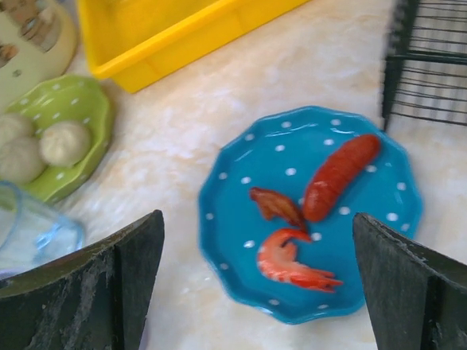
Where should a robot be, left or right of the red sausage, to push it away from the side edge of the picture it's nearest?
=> right
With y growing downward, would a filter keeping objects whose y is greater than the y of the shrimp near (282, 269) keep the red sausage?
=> no
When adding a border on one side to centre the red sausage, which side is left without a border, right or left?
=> left
